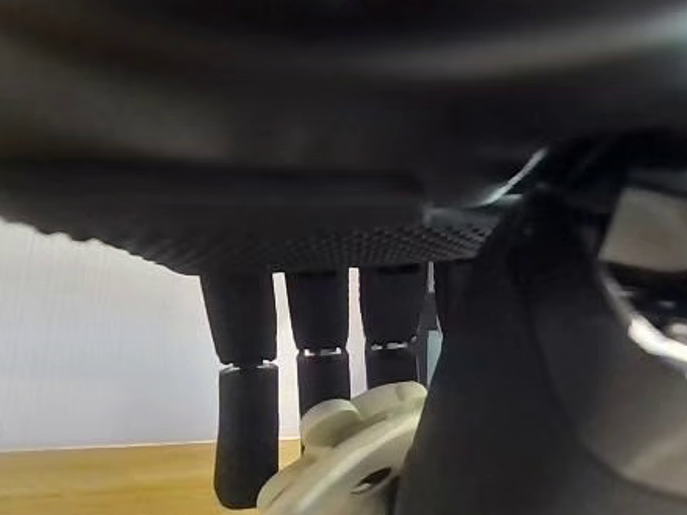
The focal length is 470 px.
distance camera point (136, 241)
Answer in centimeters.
From where the picture was taken, point (136, 241) is about 7.5 centimeters away.
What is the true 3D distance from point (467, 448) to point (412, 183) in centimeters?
Straight-line distance, point (467, 448) to point (412, 183): 3.6 centimeters.
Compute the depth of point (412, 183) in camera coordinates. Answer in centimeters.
The distance from the camera to point (412, 183) is 6.2 centimeters.
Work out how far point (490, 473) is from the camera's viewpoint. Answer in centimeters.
The depth of point (490, 473) is 5.8 centimeters.
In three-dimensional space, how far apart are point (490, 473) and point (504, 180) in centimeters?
Between point (490, 473) and point (504, 180), the distance is 3.7 centimeters.
